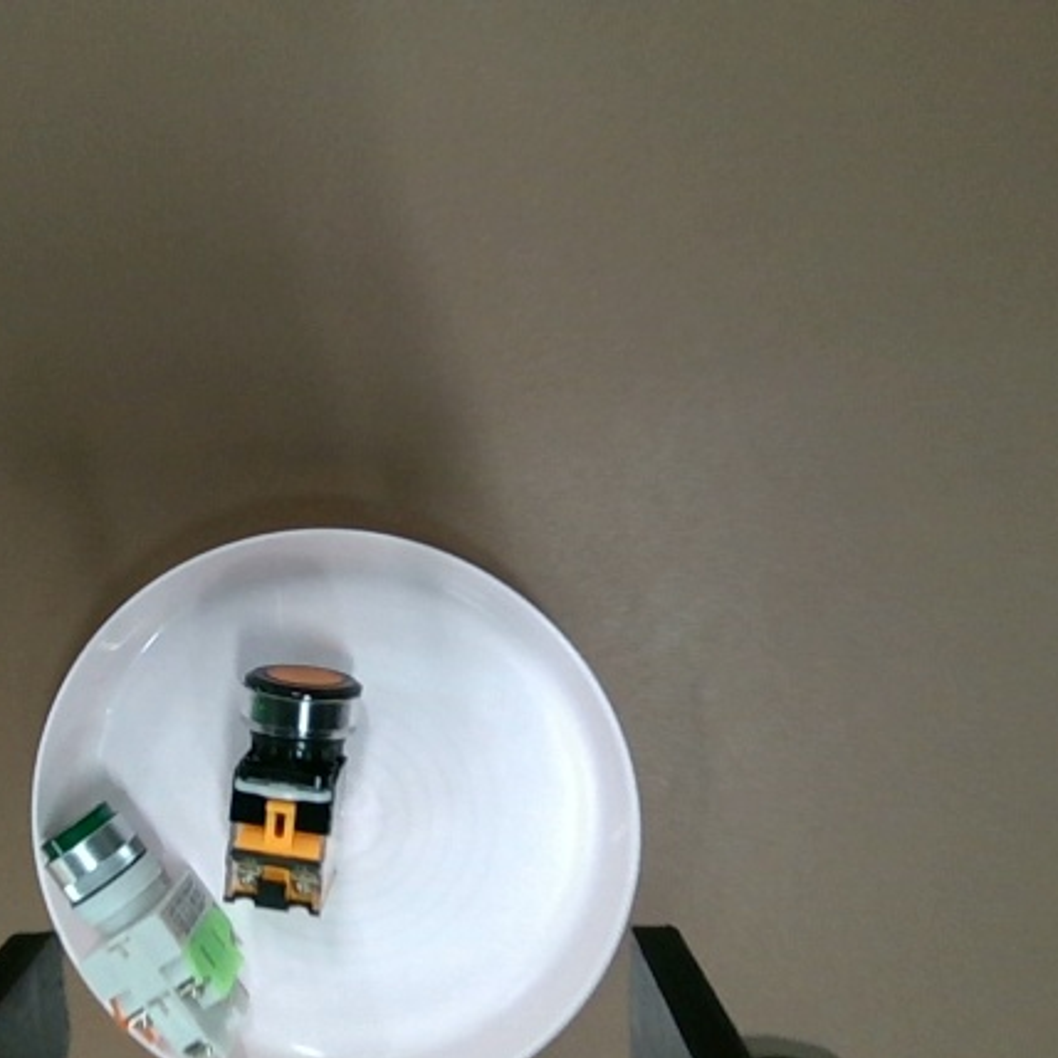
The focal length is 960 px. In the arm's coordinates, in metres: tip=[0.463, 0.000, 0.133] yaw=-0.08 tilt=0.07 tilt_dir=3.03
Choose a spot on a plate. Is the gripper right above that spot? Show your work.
Plate: pixel (465, 933)
Going straight down, the gripper lands at: (400, 742)
Gap right in the picture ≈ 0.020 m
Gap up in the picture ≈ -0.062 m
Picture right, in the arm's axes = (cos(yaw), sin(yaw)) = (cos(-0.08), sin(-0.08)) = (0.997, -0.080)
Picture up, in the arm's axes = (-sin(yaw), cos(yaw)) = (0.080, 0.997)
Move = gap right · picture right + gap up · picture up = 0.020 · (0.997, -0.080) + (-0.062) · (0.080, 0.997) = (0.015, -0.063) m
Goal = tip + move = (0.463, 0.000) + (0.015, -0.063) = (0.478, -0.063) m
Distance to move = √(0.015² + (-0.063)²) = 0.065 m
Lined up (within 0.02 m)? 0.065 ≥ 0.02, so no
